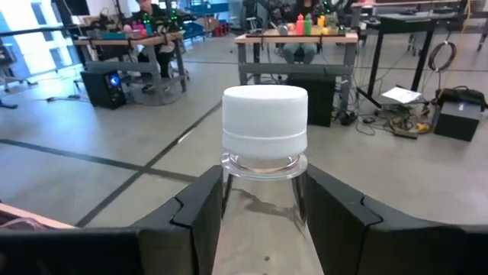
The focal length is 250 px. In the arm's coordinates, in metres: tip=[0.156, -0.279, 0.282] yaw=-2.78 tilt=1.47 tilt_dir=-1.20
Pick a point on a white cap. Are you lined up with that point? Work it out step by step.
White cap: at (265, 121)
Going straight down, the gripper lands at: (266, 177)
Error right in the image ≈ 0.001 m
Error up in the image ≈ -0.001 m
Image right, in the arm's axes = (cos(yaw), sin(yaw)) = (cos(-2.78), sin(-2.78)) = (-0.935, -0.354)
Image up, in the arm's axes = (-sin(yaw), cos(yaw)) = (0.354, -0.935)
Move = error right × image right + error up × image up = 0.001 × (-0.935, -0.354) + (-0.001) × (0.354, -0.935) = (-0.001, 0.001) m
Goal = tip + move = (0.156, -0.279) + (-0.001, 0.001) = (0.155, -0.278) m
Length of the move = √((-0.001)² + 0.001²) = 0.001 m
Lined up (within 0.02 m)? 0.001 < 0.02, so yes
